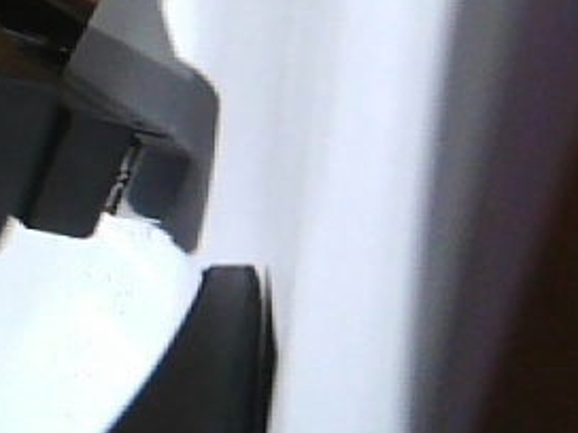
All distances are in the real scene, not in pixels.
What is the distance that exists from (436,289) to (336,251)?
0.013m

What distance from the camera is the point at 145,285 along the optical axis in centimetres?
19.6

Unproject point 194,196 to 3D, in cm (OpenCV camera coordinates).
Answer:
(-1.6, -0.3, 17.7)

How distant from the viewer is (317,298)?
0.096 metres

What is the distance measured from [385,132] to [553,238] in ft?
0.155

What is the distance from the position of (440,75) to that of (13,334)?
7.02 inches

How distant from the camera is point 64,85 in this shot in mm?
174

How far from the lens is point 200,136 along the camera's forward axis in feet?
0.588

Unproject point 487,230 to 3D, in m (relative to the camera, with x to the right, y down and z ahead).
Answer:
(0.023, 0.001, 0.123)

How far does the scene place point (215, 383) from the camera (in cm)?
8.7

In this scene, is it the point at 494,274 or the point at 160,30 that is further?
the point at 160,30

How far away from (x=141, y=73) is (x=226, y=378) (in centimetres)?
13.5

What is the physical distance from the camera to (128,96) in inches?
8.27

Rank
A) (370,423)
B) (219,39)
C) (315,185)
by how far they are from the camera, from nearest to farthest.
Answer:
(370,423) < (315,185) < (219,39)

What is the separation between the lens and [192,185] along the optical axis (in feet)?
0.586

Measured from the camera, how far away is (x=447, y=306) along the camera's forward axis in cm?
11.6

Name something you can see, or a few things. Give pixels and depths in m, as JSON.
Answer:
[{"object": "stapler", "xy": [58, 145], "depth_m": 0.171}, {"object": "paper", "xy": [434, 26], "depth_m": 0.102}]

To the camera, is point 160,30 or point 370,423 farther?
point 160,30
